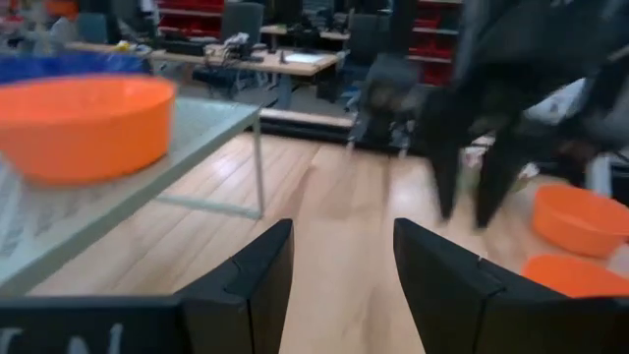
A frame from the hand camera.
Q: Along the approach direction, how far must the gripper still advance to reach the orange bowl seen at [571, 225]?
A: Around 10.1in to go.
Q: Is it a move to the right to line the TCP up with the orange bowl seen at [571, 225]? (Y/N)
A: Y.
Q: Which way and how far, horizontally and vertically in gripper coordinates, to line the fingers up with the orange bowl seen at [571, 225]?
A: It's 12.1in to the right and 5.2in down.
